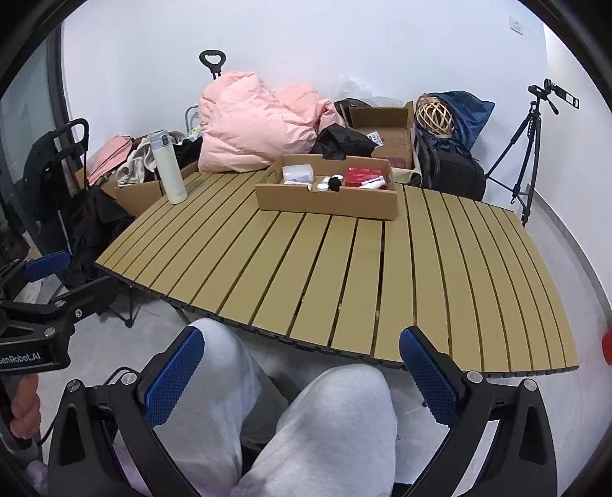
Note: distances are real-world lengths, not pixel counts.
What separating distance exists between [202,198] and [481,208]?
2.651ft

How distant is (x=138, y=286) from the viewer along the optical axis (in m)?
0.395

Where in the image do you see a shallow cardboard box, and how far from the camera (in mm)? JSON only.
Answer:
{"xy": [325, 199], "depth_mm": 480}

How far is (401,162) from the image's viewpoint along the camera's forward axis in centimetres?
71.3

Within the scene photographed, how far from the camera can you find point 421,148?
2.179 ft

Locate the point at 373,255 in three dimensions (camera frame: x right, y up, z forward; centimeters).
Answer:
(12.8, 0.7, 41.0)

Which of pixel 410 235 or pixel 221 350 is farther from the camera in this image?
pixel 410 235

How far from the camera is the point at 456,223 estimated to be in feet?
1.537

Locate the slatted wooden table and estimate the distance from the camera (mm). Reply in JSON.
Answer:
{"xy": [344, 267], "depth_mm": 392}

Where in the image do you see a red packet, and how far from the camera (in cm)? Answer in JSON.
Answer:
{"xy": [363, 176], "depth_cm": 55.8}

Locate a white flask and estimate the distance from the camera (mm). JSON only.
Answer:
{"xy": [167, 166], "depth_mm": 539}

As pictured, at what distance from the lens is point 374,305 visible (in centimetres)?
33.3

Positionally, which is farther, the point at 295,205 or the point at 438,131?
the point at 438,131

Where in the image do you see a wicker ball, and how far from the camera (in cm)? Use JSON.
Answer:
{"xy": [434, 114], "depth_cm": 72.7}

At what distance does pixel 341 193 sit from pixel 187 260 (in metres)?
0.339

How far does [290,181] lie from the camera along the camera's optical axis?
590 mm

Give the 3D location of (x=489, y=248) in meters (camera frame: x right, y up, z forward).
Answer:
(0.412, 0.023, 0.397)

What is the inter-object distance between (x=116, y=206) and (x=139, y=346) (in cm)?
63.6

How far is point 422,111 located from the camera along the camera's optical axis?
0.757 m

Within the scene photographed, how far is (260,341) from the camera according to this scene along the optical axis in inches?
31.87

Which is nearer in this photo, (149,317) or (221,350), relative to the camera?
(221,350)

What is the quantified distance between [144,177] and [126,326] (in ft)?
2.287
